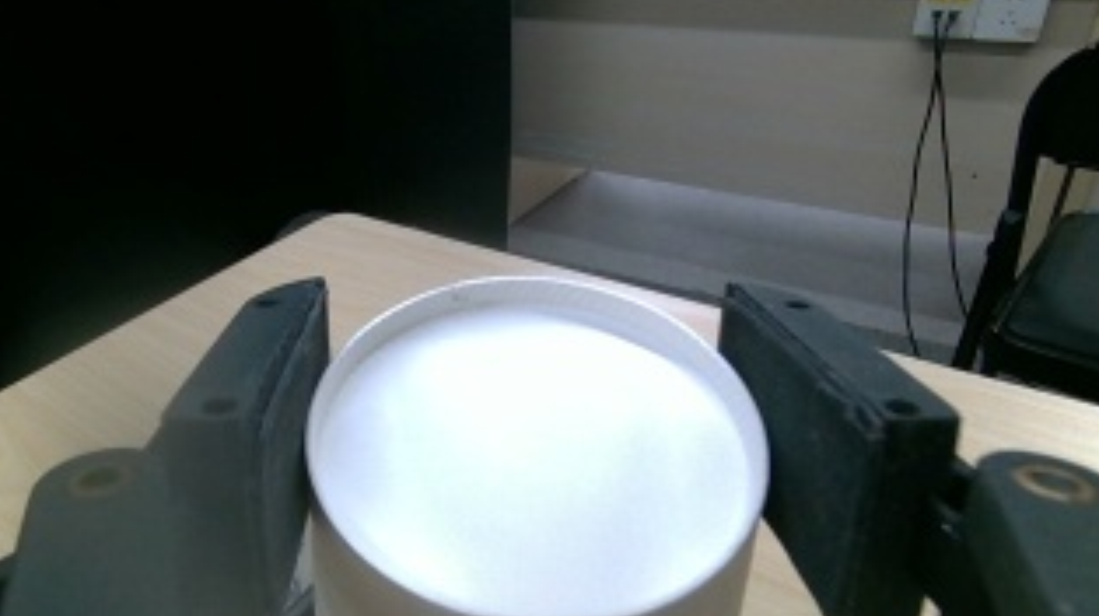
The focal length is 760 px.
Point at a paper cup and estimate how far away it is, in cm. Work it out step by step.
Location: (537, 446)
Opposite edges: (316, 493), (761, 493)
Apparent span = 761 - 316 = 445 px
Physical span ~ 4.6 cm
Distance = focal length * physical span / apparent span = 760 * 4.6 / 445 = 7.9 cm
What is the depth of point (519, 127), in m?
1.794
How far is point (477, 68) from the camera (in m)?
1.377
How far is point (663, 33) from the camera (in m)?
1.479
